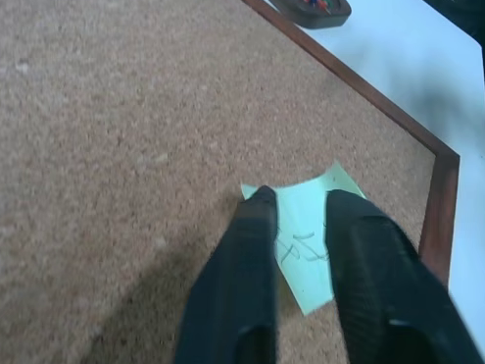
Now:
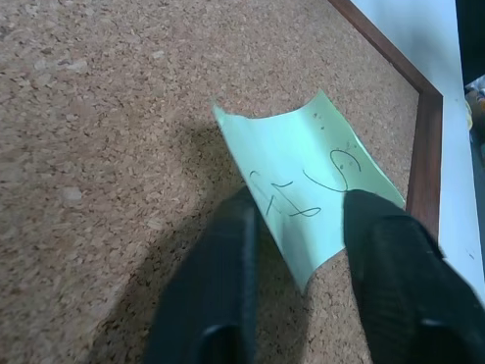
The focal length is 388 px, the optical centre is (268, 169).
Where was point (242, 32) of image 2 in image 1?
[275, 121]
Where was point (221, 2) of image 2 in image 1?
[259, 100]
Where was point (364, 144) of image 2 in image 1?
[379, 202]
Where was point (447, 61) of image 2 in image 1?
[470, 121]
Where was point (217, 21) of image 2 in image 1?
[255, 115]
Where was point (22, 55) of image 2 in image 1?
[129, 154]
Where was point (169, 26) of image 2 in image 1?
[220, 124]
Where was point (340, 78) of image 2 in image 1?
[357, 148]
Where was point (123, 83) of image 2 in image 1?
[191, 167]
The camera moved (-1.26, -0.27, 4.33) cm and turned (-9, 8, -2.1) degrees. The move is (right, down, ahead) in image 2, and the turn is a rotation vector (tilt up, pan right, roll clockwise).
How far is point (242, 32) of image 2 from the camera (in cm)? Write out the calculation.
Same point in image 1: (275, 121)
Lens distortion: small
With the camera's turn undone = (275, 121) rotated by (9, -8, 2.1) degrees = (223, 56)
Disparity in y = 56 - 32 = 24 px
Pixels from centre = 56 - 169 = -113 px
Depth = (focal length * move down - pixels from centre * move ahead) / disparity = (388 * (-0.27) - (-113) * 4.33) / 24 = (-104.76 - (-489.29)) / 24 = 384.53 / 24 = 16.0 cm
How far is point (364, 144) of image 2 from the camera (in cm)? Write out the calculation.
Same point in image 1: (379, 202)
Lens distortion: small
With the camera's turn undone = (379, 202) rotated by (9, -8, 2.1) degrees = (322, 144)
Disparity in x = 322 - 364 = -42 px
Pixels from centre = 322 - 268 = 54 px
Depth = (focal length * move right - pixels from centre * move ahead) / disparity = (388 * (-1.26) - 54 * 4.33) / (-42) = (-488.88 - 233.82) / (-42) = -722.7 / (-42) = 17.2 cm
